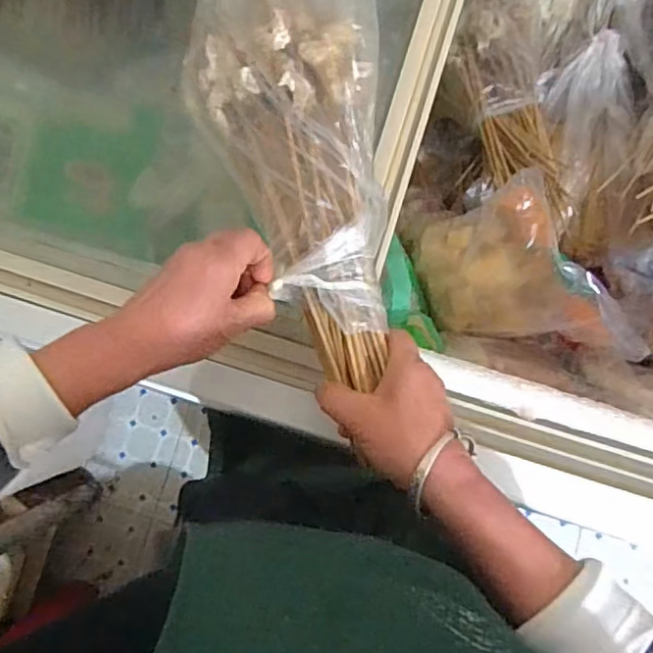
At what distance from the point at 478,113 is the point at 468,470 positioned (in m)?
0.542

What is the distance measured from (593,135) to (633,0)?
17.3 cm

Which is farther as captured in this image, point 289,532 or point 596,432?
point 596,432

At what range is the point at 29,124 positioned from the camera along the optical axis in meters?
0.708

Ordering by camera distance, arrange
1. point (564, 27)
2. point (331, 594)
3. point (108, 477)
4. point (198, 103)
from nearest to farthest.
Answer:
point (331, 594) → point (198, 103) → point (564, 27) → point (108, 477)

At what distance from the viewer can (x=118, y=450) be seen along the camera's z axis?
4.334 ft

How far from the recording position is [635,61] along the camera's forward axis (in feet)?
2.616

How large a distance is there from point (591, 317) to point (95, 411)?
3.283 ft

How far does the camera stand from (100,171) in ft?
2.408

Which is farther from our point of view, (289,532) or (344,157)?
(344,157)

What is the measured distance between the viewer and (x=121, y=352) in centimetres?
35.3

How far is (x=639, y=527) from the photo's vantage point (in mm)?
1271

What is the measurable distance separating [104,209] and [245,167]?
0.337m

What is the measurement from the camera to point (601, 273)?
875mm

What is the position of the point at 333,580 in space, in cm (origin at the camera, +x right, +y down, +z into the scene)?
(0.3, 11.6, 28.5)

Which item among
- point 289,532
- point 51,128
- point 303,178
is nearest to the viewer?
point 289,532

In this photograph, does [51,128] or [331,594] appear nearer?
[331,594]

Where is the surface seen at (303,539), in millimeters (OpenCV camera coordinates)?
(-12, 105, 307)

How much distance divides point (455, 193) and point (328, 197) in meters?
0.558

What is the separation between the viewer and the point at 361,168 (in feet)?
1.390

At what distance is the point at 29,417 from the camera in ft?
1.105

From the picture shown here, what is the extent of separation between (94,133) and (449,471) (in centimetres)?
60.7

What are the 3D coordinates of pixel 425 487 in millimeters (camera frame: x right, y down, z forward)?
(59, 97, 375)
